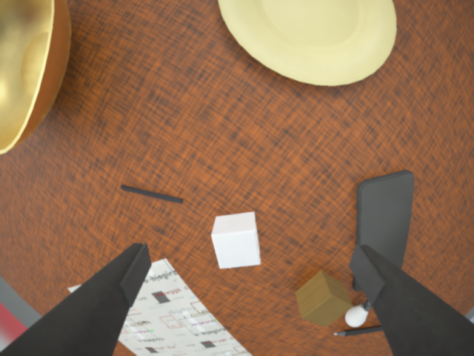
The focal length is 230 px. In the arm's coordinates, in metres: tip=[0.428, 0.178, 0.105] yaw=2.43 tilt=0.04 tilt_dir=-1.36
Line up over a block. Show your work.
Block: pixel (236, 240)
Where the gripper would land: (250, 196)
Error right in the image ≈ -0.011 m
Error up in the image ≈ -0.023 m
Image right, in the arm's axes = (cos(yaw), sin(yaw)) = (cos(2.43), sin(2.43)) = (-0.757, 0.653)
Image up, in the arm's axes = (-sin(yaw), cos(yaw)) = (-0.653, -0.757)
Move = error right × image right + error up × image up = -0.011 × (-0.757, 0.653) + (-0.023) × (-0.653, -0.757) = (0.023, 0.010) m
Target = tip + move = (0.428, 0.178) + (0.023, 0.010) = (0.451, 0.188) m
Length of the move = √(0.023² + 0.010²) = 0.025 m
Already lined up (within 0.02 m)? 0.025 ≥ 0.02, so no
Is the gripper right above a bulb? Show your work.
Bulb: pixel (358, 314)
Where the gripper would land: (250, 196)
Error right in the image ≈ 0.140 m
Error up in the image ≈ -0.147 m
Image right, in the arm's axes = (cos(yaw), sin(yaw)) = (cos(2.43), sin(2.43)) = (-0.757, 0.653)
Image up, in the arm's axes = (-sin(yaw), cos(yaw)) = (-0.653, -0.757)
Move = error right × image right + error up × image up = 0.140 × (-0.757, 0.653) + (-0.147) × (-0.653, -0.757) = (-0.010, 0.203) m
Target = tip + move = (0.428, 0.178) + (-0.010, 0.203) = (0.418, 0.381) m
Length of the move = √((-0.010)² + 0.203²) = 0.203 m
Lined up (within 0.02 m)? 0.203 ≥ 0.02, so no
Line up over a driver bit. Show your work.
Driver bit: pixel (152, 194)
Where the gripper would land: (250, 196)
Error right in the image ≈ -0.087 m
Error up in the image ≈ 0.000 m
Image right, in the arm's axes = (cos(yaw), sin(yaw)) = (cos(2.43), sin(2.43)) = (-0.757, 0.653)
Image up, in the arm's axes = (-sin(yaw), cos(yaw)) = (-0.653, -0.757)
Move = error right × image right + error up × image up = -0.087 × (-0.757, 0.653) + 0.000 × (-0.653, -0.757) = (0.066, -0.057) m
Target = tip + move = (0.428, 0.178) + (0.066, -0.057) = (0.494, 0.121) m
Length of the move = √(0.066² + (-0.057)²) = 0.087 m
Already lined up (within 0.02 m)? 0.087 ≥ 0.02, so no
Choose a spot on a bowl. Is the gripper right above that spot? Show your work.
Bowl: pixel (30, 64)
Where the gripper would land: (250, 196)
Error right in the image ≈ -0.247 m
Error up in the image ≈ 0.144 m
Image right, in the arm's axes = (cos(yaw), sin(yaw)) = (cos(2.43), sin(2.43)) = (-0.757, 0.653)
Image up, in the arm's axes = (-sin(yaw), cos(yaw)) = (-0.653, -0.757)
Move = error right × image right + error up × image up = -0.247 × (-0.757, 0.653) + 0.144 × (-0.653, -0.757) = (0.093, -0.270) m
Target = tip + move = (0.428, 0.178) + (0.093, -0.270) = (0.521, -0.092) m
Length of the move = √(0.093² + (-0.270)²) = 0.286 m
Lined up (within 0.02 m)? 0.286 ≥ 0.02, so no
